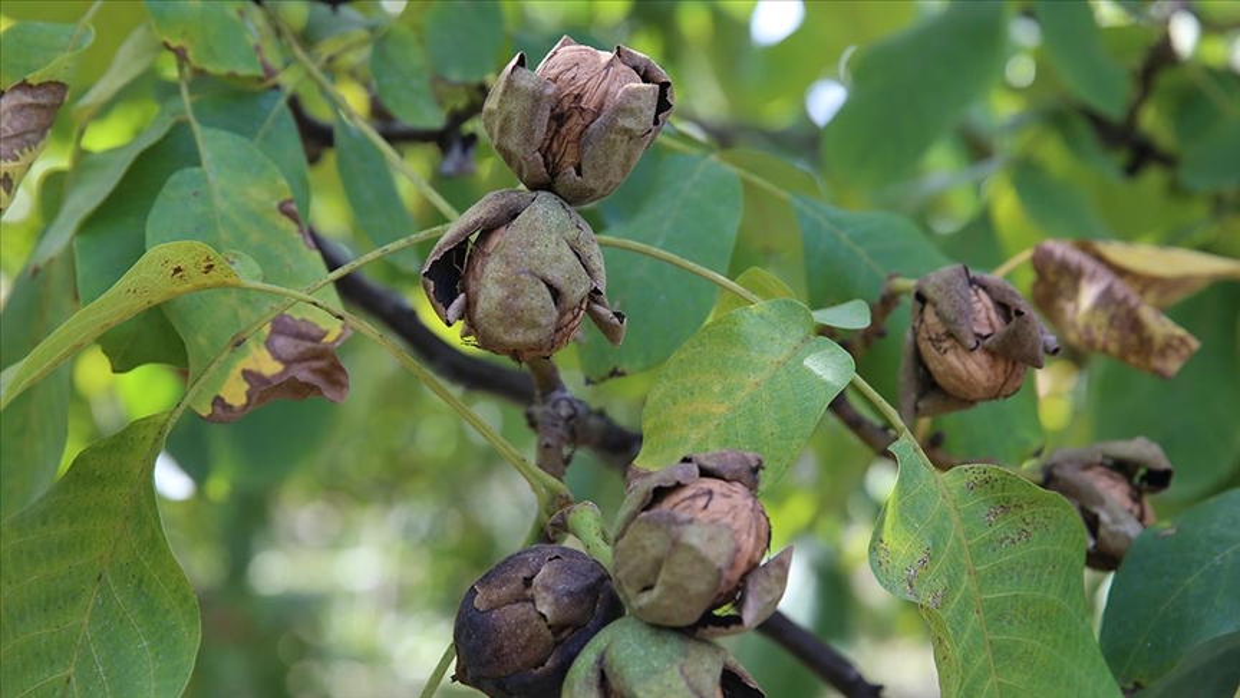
Please report the distance between the lens and the dried brown leaf seen at (x=1105, y=312). [inches] A rough figure will do. Answer in JSON. -> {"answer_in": 25}
Verify: the green leaf seen at (x=284, y=260) has smaller depth from the camera than the walnut in split husk seen at (x=520, y=275). Answer in JSON. -> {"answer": false}
Could you figure out which of the dried brown husk seen at (x=577, y=118) and the spot at pixel (x=923, y=63) is farther away? Answer in JSON. -> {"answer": "spot at pixel (x=923, y=63)"}
Range to the spot at pixel (x=745, y=361)? [inches] A rough figure will do. Answer in JSON. -> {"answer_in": 20}
How far is the green leaf seen at (x=284, y=260) away from the dried brown husk seen at (x=577, y=118)? [inches] A rough figure will do. Answer in JSON. -> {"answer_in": 5}
Depth reading at the spot at pixel (x=923, y=514)? [inches] A rough figure will do. Answer in JSON. -> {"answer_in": 20}
What is the distance between the dried brown leaf seen at (x=1105, y=312) and the walnut in split husk seen at (x=520, y=275), measured point to point? [inches] A rough figure will do. Answer in JSON. -> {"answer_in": 9}
Find the distance between the spot at pixel (x=488, y=286) and the camera. [inches] A rough figure will do. Answer in JSON. -> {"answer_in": 19}
